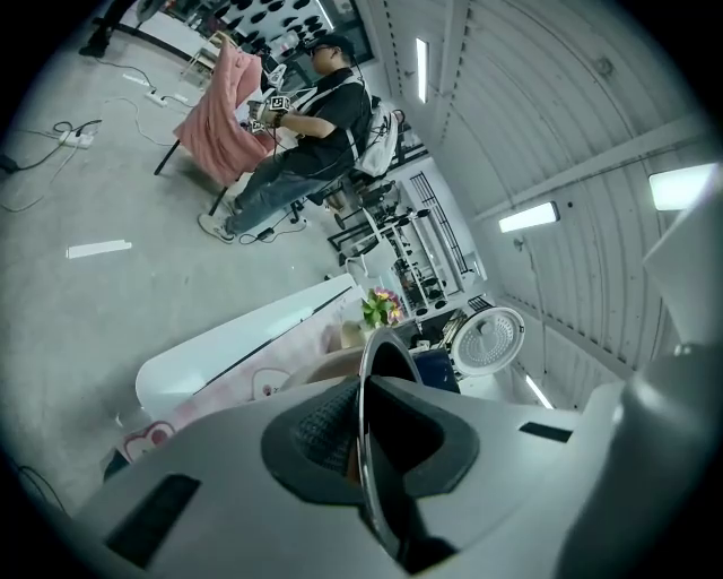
is the camera less than 17 inches away from the spot at (227, 267)
Reply YES or NO.

NO

is the camera less than 20 inches away from the spot at (435, 370)
Reply YES or NO.

YES

is the camera less than 200 inches away from the spot at (453, 158)
Reply YES or NO.

YES

is the camera less than 200 inches away from the spot at (468, 200)
Reply YES or NO.

YES

is the camera less than 30 inches away from the spot at (469, 374)
Reply YES or NO.

YES

is the camera less than 10 inches away from the spot at (430, 362)
Reply YES or NO.

NO

Work out how far the spot at (331, 241) is from the spot at (435, 370).

100.5 inches

From the camera, how far is the spot at (331, 241)?

103.3 inches

